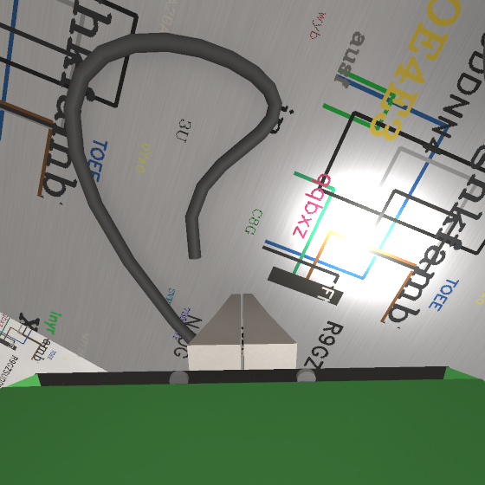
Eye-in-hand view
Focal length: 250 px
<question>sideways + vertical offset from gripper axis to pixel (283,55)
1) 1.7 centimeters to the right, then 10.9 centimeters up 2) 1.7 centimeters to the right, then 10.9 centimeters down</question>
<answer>1</answer>
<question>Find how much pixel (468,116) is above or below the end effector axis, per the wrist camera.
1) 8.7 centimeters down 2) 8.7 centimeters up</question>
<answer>2</answer>
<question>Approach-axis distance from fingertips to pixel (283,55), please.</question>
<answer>0.8 centimeters</answer>
